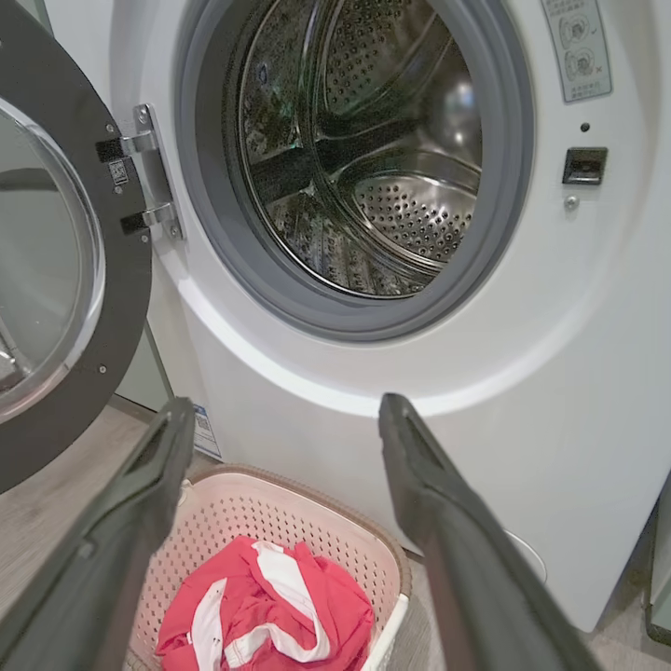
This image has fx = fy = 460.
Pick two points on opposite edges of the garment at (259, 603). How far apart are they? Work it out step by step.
Real span ≈ 23.1 cm
Edge pixels: (171, 603), (369, 603)
Span in pixels = 369 - 171 = 198 px
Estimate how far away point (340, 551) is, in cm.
51.8
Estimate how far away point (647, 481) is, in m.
0.343
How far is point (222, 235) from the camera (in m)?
0.509
